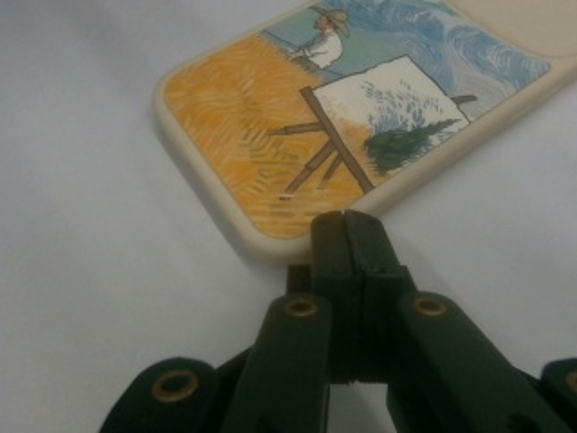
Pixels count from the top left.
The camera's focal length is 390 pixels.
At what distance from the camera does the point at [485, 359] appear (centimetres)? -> Roughly 5.4 cm.
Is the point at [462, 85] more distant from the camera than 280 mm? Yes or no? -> no
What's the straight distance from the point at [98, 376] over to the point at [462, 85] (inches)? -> About 5.1 in.
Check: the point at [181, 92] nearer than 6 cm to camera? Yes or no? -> no
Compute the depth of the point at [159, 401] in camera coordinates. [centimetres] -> Somewhere near 5.4 cm.
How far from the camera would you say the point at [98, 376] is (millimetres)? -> It's roughly 102 mm from the lens.
